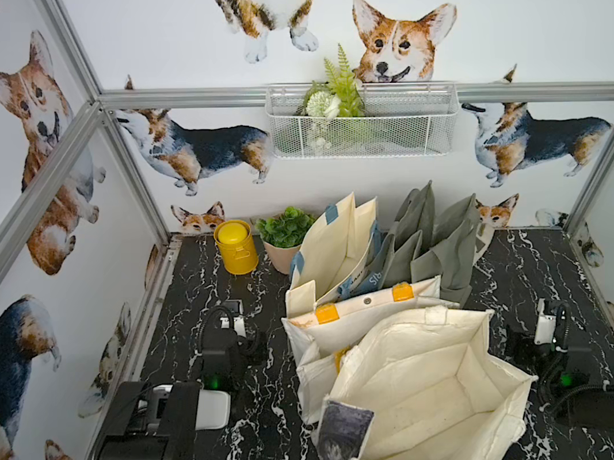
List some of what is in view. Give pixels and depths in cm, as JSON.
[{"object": "cream canvas bag with photo", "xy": [426, 403], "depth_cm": 91.0}, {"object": "yellow cylindrical canister", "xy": [234, 237], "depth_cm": 107.0}, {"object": "white wire mesh basket", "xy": [319, 121], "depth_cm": 85.6}, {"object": "fern and white flower", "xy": [343, 96], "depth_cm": 83.6}, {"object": "cream bag with blue print", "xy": [340, 247], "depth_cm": 109.4}, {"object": "small potted green plant", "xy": [282, 233], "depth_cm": 104.6}]
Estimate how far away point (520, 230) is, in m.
1.255
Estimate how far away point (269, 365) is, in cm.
97.8
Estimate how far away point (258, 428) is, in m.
0.886
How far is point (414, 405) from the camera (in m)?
0.903
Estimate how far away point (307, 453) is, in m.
0.851
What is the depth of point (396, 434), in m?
0.870
